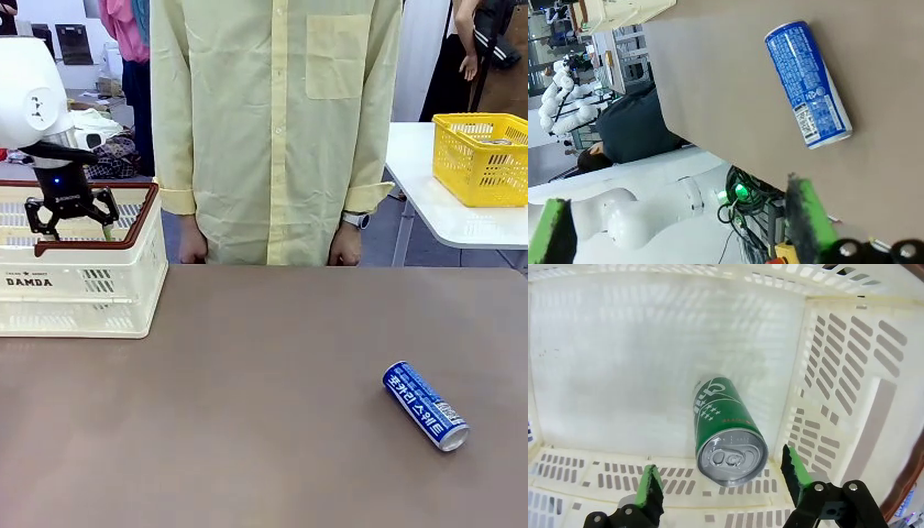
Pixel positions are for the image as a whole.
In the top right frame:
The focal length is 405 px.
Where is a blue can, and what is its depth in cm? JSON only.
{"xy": [808, 86], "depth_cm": 40.2}
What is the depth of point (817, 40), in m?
0.437
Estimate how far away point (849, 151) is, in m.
0.426
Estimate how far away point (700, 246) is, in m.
2.006
